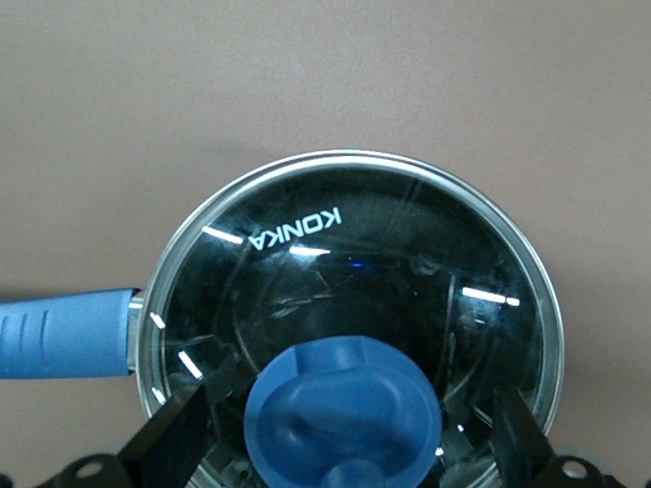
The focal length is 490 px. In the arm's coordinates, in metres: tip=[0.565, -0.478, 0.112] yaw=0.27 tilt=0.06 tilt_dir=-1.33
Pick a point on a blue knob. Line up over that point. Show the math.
Blue knob: at (344, 410)
Going straight down, the gripper lands at: (351, 395)
Gap right in the image ≈ 0.000 m
Gap up in the image ≈ 0.007 m, after correcting for the viewing angle (in raw pixels, the point is below the landing spot)
Image right, in the arm's axes = (cos(yaw), sin(yaw)) = (cos(0.27), sin(0.27)) = (0.964, 0.267)
Image up, in the arm's axes = (-sin(yaw), cos(yaw)) = (-0.267, 0.964)
Move = gap right * image right + gap up * image up = 0.000 * (0.964, 0.267) + 0.007 * (-0.267, 0.964) = (-0.002, 0.007) m
Goal = tip + move = (0.565, -0.478) + (-0.002, 0.007) = (0.563, -0.471) m
Distance to move = sqrt((-0.002)^2 + 0.007^2) = 0.007 m
Lined up before the move (within 0.02 m)? 0.007 < 0.02, so yes
